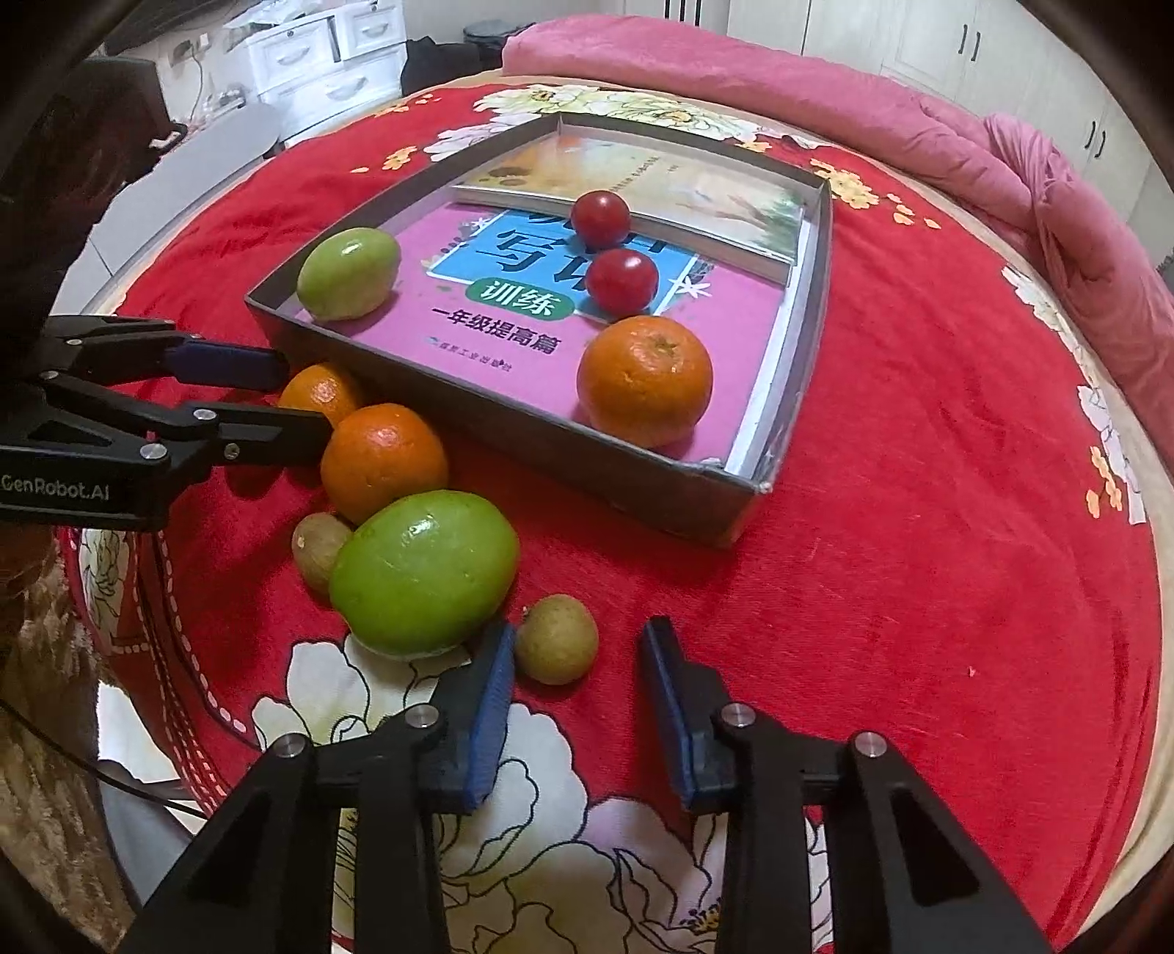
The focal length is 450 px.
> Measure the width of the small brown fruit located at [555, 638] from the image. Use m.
~0.021 m.
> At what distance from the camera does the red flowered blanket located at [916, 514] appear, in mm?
~134 mm.
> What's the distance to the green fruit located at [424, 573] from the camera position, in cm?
~10.5 cm.
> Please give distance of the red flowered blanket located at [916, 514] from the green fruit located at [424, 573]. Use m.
~0.166 m.
